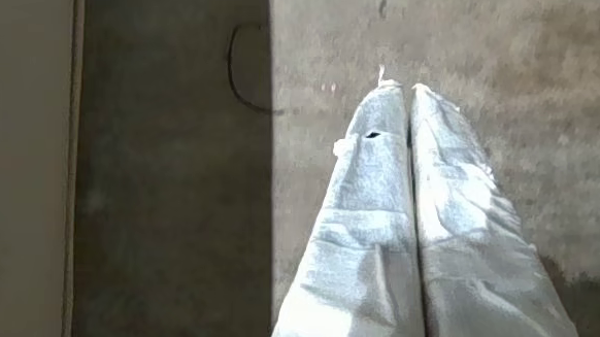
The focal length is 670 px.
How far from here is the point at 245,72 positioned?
63.0 cm

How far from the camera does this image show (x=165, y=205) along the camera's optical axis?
0.626 m

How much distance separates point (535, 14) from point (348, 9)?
178 millimetres

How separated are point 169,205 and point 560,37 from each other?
0.399 metres

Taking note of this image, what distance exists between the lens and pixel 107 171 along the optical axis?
24.82 inches

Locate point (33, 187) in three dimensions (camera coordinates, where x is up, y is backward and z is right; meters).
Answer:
(-0.011, -0.397, -0.154)

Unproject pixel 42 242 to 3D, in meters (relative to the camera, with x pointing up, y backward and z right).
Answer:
(-0.044, -0.413, -0.154)

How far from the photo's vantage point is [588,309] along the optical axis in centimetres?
59.8

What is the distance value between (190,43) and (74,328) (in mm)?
281

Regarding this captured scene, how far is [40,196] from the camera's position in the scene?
0.407 m

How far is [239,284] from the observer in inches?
24.35

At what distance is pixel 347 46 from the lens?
62.6 centimetres

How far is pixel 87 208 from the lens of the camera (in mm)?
629

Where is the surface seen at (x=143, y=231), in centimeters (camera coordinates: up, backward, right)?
(-5.8, -62.6, -14.2)

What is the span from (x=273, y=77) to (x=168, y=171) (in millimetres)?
131

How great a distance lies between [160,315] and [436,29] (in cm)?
36.9

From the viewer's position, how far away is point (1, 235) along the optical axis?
14.02 inches
